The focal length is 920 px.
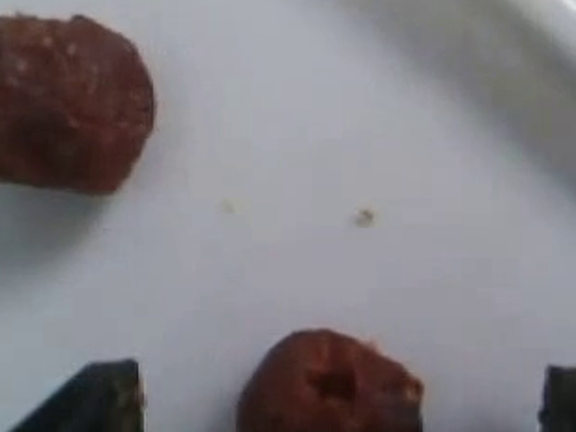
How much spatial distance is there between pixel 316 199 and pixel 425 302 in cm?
2.2

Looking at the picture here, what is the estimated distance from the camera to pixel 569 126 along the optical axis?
0.128 metres

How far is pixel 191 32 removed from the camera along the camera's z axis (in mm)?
139

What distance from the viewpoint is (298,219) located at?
5.38 inches

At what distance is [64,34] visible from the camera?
0.402 feet

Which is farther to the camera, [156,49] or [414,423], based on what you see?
[156,49]

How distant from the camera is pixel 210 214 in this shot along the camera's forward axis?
13.9cm

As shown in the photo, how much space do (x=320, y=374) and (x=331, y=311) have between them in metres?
0.016

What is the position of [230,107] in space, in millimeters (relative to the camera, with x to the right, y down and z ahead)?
(-9, -16, 138)

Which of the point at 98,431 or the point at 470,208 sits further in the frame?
the point at 470,208

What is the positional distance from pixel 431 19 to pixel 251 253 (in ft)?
0.142

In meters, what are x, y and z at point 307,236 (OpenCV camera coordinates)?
(0.003, 0.003, 0.136)

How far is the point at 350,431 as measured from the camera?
0.379 feet

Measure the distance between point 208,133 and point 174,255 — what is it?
0.062ft

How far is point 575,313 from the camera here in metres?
0.130

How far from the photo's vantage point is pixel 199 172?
0.456ft

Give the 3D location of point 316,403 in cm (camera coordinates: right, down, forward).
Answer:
(0.4, 2.4, 11.8)

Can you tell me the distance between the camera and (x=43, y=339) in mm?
144

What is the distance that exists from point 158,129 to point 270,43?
0.070 feet
